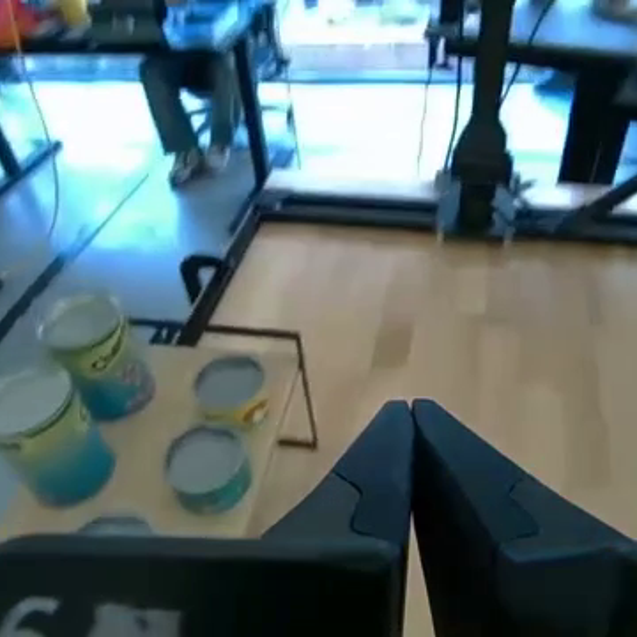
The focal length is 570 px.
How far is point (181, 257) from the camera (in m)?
2.445
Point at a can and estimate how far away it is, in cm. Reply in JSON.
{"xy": [85, 337], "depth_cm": 45.4}
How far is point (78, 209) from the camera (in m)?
2.805
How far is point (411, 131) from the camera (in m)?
3.032
